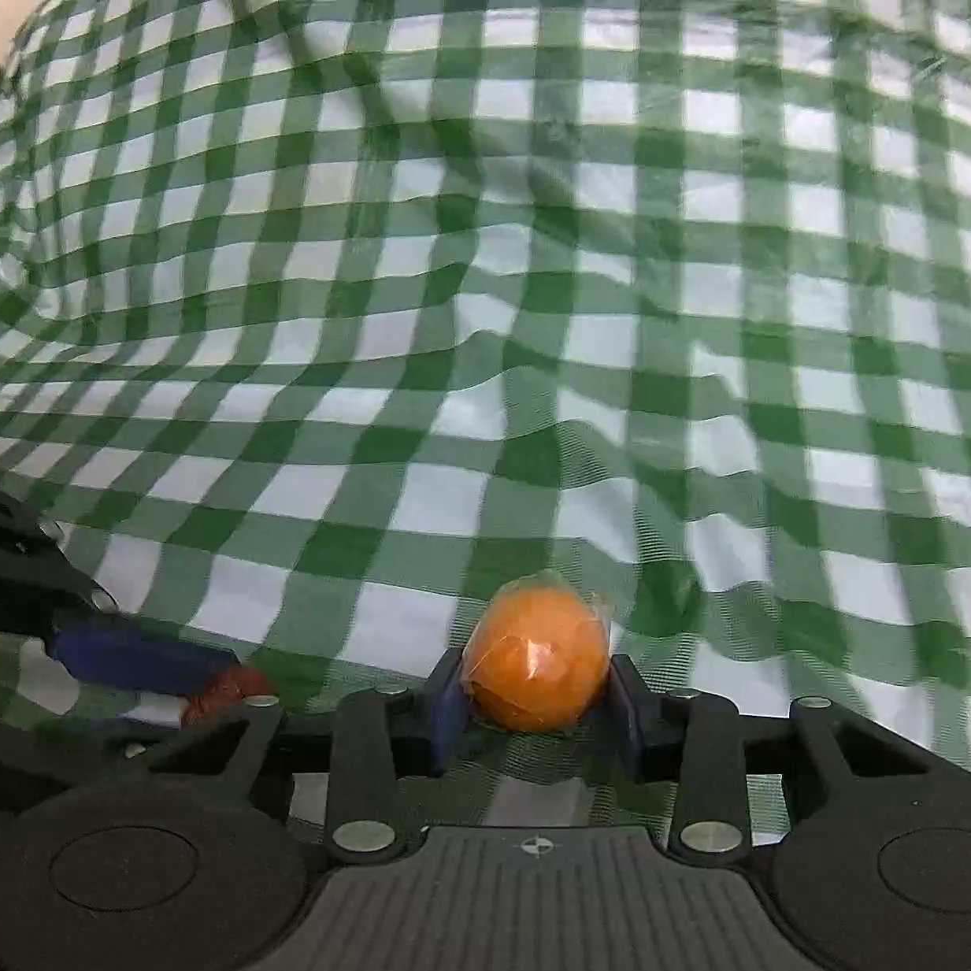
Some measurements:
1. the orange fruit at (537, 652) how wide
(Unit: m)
0.032
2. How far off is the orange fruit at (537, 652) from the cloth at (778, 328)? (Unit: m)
0.242
